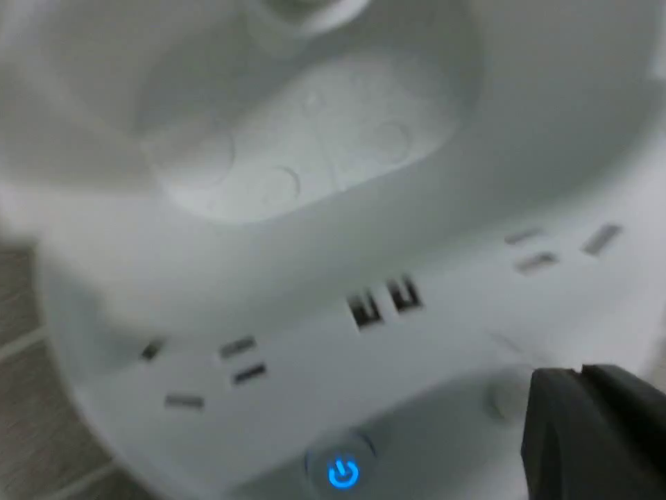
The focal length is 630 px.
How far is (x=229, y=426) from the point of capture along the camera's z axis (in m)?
0.132

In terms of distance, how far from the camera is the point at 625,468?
0.280ft

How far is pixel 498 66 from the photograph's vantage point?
0.408ft

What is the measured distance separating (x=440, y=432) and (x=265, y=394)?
0.040 metres

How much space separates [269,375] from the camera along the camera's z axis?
0.130 metres

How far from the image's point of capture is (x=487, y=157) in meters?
0.126

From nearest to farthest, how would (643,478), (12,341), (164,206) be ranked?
1. (643,478)
2. (164,206)
3. (12,341)

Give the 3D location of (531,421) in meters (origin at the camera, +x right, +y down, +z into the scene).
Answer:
(0.036, 0.031, 0.114)

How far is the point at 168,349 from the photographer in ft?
0.411

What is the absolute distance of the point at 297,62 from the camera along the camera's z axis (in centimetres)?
11.9

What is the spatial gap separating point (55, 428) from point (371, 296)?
8.5cm

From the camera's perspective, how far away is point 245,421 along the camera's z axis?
13.2 cm

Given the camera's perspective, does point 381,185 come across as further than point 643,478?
Yes

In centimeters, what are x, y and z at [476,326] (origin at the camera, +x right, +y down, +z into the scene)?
(3.1, 1.6, 13.3)

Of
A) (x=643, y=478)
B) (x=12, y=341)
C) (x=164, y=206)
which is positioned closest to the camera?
(x=643, y=478)

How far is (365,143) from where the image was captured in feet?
0.404

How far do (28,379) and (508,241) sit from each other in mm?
114

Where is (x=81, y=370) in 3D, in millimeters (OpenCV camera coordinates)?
(-50, 24, 125)

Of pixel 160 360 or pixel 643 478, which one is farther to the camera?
pixel 160 360

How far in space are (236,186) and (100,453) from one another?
0.081 metres

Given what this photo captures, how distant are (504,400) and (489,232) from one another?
3.9 cm

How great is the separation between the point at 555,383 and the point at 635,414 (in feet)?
0.047
